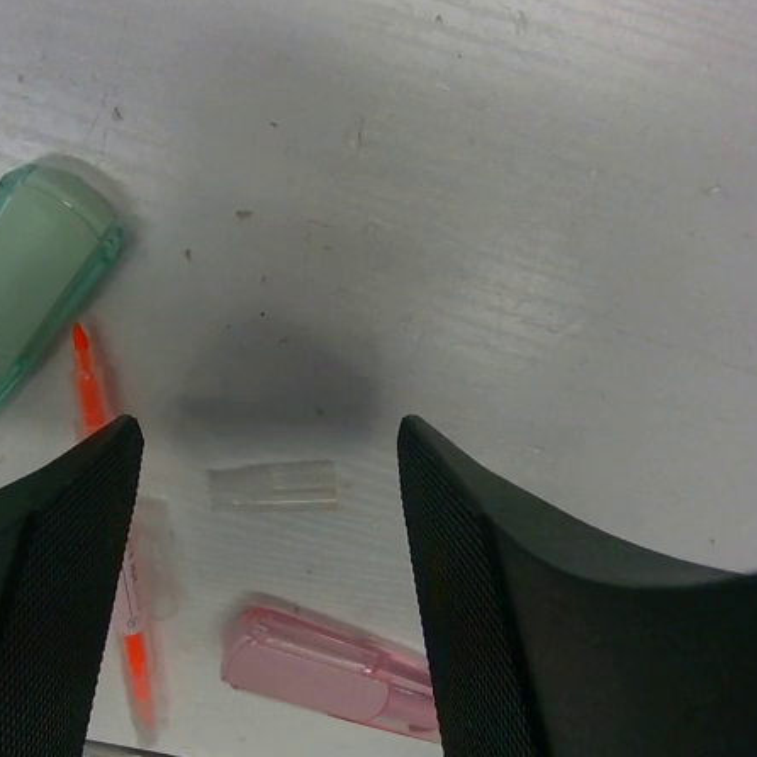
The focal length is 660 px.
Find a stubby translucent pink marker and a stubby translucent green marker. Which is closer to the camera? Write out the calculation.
Stubby translucent pink marker: at (296, 656), depth ≈ 19.0 cm
Stubby translucent green marker: at (46, 235), depth ≈ 13.5 cm
Compare the depths: 13.5 < 19.0
Closer to the camera: stubby translucent green marker
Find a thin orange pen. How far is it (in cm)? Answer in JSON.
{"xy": [134, 633], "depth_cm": 19.2}
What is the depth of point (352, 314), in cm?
15.5
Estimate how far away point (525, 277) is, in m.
0.151
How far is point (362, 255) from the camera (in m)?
0.149
